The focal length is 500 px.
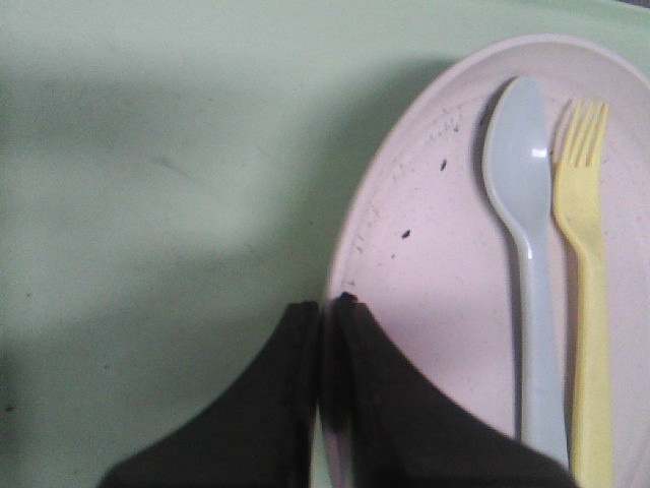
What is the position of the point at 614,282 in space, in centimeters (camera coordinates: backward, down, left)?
(-22.0, 2.7, -12.7)

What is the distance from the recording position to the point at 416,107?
0.161 m

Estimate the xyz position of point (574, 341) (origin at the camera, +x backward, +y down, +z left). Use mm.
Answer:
(-207, 49, -102)

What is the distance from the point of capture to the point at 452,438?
65 mm

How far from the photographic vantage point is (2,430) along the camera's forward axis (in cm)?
12.8

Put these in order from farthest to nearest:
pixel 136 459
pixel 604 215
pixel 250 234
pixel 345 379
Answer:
1. pixel 604 215
2. pixel 250 234
3. pixel 345 379
4. pixel 136 459

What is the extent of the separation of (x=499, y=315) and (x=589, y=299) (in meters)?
0.042

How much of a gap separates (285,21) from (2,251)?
124 millimetres

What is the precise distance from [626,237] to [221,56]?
0.188 m

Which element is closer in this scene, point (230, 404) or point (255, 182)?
point (230, 404)

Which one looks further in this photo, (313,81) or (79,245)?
(313,81)

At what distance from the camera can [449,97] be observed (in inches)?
6.98

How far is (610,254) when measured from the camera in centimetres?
21.9

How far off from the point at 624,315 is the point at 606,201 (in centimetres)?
5.1

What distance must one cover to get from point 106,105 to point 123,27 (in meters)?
0.028

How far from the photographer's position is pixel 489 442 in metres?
0.064

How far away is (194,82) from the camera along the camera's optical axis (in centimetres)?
17.0

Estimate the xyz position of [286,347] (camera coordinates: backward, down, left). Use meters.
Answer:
(-0.097, 0.024, 0.008)

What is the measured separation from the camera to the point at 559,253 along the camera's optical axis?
8.14 inches

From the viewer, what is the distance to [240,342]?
161 mm

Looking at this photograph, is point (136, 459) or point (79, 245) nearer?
point (136, 459)

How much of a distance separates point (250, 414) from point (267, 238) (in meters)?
0.102

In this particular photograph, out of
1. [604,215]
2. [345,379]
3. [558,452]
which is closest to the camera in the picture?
[345,379]
